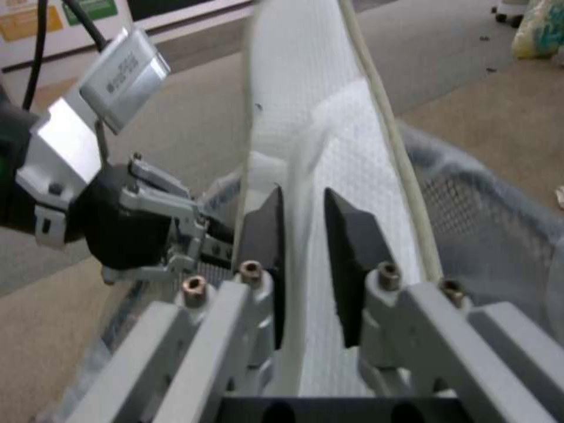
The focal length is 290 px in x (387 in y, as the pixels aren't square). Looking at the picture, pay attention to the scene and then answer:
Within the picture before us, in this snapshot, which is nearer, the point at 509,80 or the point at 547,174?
the point at 547,174

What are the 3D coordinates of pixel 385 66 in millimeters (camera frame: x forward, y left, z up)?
(1718, -625, 661)

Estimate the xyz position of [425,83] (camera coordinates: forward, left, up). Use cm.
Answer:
(139.5, -71.0, 47.2)

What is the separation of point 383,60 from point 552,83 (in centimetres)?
87.3

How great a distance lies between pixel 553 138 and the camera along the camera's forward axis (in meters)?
0.870

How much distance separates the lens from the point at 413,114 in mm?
1185

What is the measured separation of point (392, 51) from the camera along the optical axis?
1.913 metres

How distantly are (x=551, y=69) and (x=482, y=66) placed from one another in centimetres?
26.2

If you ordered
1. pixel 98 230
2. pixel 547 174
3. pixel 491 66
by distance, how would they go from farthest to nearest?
1. pixel 491 66
2. pixel 547 174
3. pixel 98 230

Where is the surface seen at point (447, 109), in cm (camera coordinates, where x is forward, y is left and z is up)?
(115.4, -68.0, 31.1)

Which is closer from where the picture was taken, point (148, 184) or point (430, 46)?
point (148, 184)

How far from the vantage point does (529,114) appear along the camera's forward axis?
0.996 metres

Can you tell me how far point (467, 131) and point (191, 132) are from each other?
123.4cm

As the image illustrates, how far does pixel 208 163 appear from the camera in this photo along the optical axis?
1.223 meters

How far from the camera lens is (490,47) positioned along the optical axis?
5.207 feet

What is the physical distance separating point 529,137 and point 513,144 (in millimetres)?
60

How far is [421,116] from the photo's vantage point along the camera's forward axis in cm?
115.9

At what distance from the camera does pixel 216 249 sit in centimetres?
22.1

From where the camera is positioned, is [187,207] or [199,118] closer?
[187,207]

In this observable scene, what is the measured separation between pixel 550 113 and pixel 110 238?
133.7 centimetres

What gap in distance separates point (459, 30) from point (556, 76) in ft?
3.098

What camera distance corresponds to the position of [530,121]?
964mm

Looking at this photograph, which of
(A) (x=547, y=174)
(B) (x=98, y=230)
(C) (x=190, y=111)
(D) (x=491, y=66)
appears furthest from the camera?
(C) (x=190, y=111)
